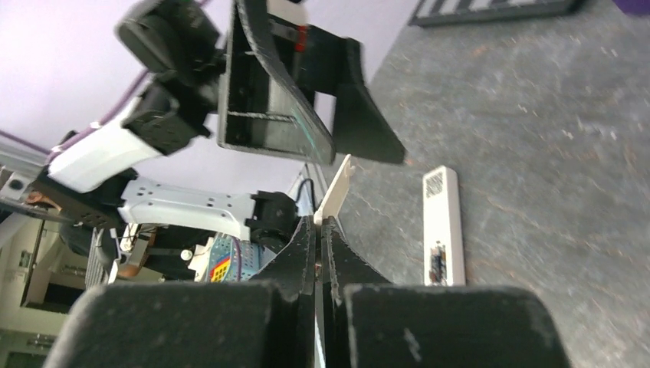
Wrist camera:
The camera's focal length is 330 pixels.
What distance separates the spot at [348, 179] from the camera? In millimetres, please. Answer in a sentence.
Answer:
The spot at [348, 179] appears at a camera distance of 174 mm.
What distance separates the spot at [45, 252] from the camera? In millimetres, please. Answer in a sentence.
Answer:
The spot at [45, 252] appears at a camera distance of 4776 mm.
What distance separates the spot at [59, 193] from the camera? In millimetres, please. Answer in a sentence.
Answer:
The spot at [59, 193] appears at a camera distance of 433 mm.
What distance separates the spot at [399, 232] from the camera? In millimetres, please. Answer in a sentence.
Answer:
The spot at [399, 232] appears at a camera distance of 433 mm.
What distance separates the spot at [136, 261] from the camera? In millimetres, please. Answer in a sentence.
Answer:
The spot at [136, 261] appears at a camera distance of 901 mm.
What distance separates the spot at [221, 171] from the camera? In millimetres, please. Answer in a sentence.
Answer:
The spot at [221, 171] appears at a camera distance of 826 mm.
